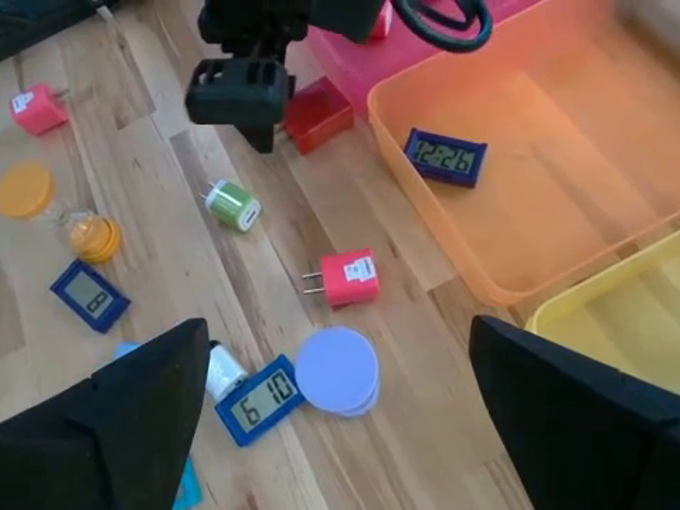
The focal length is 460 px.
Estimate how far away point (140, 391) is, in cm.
7.0
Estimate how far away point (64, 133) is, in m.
0.470
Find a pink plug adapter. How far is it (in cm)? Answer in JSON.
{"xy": [347, 278], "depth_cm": 32.5}
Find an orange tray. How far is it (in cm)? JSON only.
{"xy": [580, 169], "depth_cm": 35.9}
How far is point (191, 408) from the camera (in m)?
0.092
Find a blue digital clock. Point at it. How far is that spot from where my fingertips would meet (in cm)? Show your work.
Where the fingertips would meet: pixel (348, 332), depth ≈ 10.9 cm
Blue digital clock: pixel (262, 400), depth ≈ 32.5 cm
Ahead = object depth - fingertip depth = 32.5 - 10.9 = 21.6 cm
Right of the fingertips ≈ -4.0 cm
Down from the fingertips ≈ 8.5 cm
Distance = √(ahead² + right² + down²) = √(21.6² + (-4.0)² + 8.5²) = 23.6 cm
